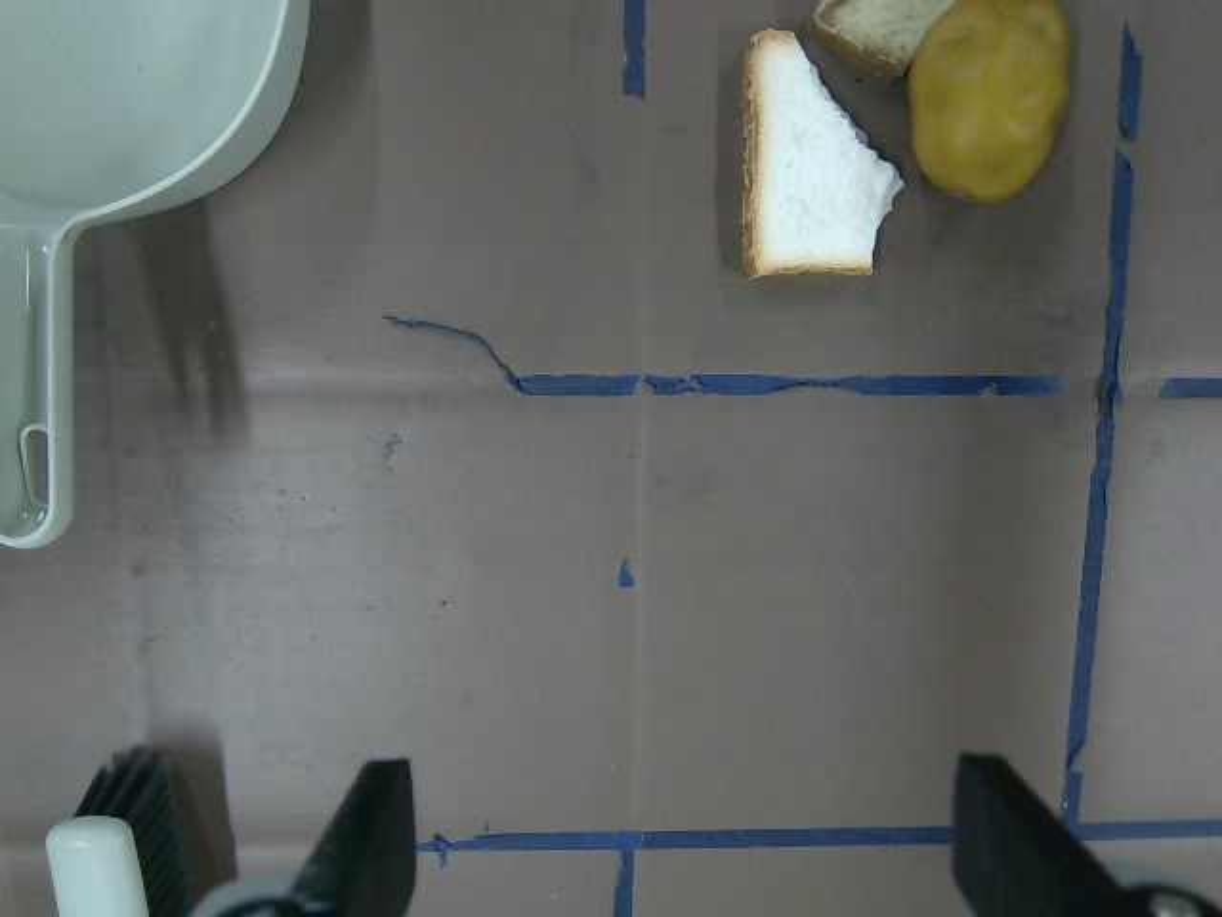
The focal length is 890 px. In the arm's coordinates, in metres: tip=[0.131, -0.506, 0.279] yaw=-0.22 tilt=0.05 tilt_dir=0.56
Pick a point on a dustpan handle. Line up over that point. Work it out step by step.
Dustpan handle: pixel (35, 256)
Spot straight below the gripper: (620, 532)
Offset right in the picture ~ -0.234 m
Offset up in the picture ~ 0.130 m
Picture right, in the arm's axes = (cos(yaw), sin(yaw)) = (cos(-0.22), sin(-0.22)) = (0.976, -0.218)
Picture up, in the arm's axes = (-sin(yaw), cos(yaw)) = (0.218, 0.976)
Move = offset right * picture right + offset up * picture up = -0.234 * (0.976, -0.218) + 0.130 * (0.218, 0.976) = (-0.200, 0.178) m
Target = tip + move = (0.131, -0.506) + (-0.200, 0.178) = (-0.069, -0.328) m
Length of the move = sqrt((-0.200)**2 + 0.178**2) = 0.268 m
Already lined up (within 0.02 m)? 0.268 >= 0.02, so no
